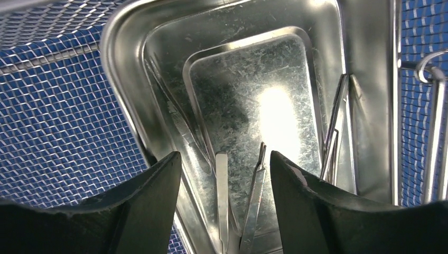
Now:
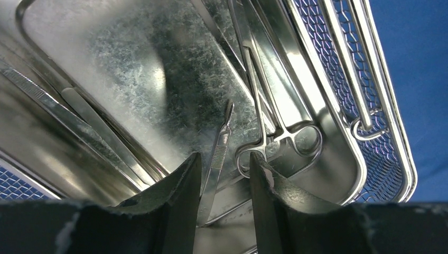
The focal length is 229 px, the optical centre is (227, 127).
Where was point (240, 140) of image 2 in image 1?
hidden
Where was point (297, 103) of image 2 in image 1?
[347, 184]
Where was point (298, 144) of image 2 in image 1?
hidden
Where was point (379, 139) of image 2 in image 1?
hidden
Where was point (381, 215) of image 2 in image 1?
on the gripper
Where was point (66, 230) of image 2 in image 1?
on the gripper
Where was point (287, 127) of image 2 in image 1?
hidden
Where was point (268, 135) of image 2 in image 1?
hidden
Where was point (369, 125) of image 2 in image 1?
hidden
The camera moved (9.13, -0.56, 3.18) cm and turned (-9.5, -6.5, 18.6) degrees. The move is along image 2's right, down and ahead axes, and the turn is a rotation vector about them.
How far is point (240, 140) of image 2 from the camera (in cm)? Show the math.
Same point in image 1: hidden, so can't triangulate
Estimated depth ≈ 17.8 cm
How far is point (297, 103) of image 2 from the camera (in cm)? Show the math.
Same point in image 1: (347, 184)
Lens distortion: small
With the camera's turn undone = (347, 184) rotated by (9.5, 6.5, -18.6) degrees = (387, 101)
Shift in x = 387 - 297 = 90 px
Pixels from centre = 387 - 227 = 160 px
Depth = (focal length * move right - pixels from centre * move ahead) / shift = (229 * 9.13 - 160 * 3.18) / 90 = (2090.77 - 508.8) / 90 = 1581.97 / 90 = 17.6 cm
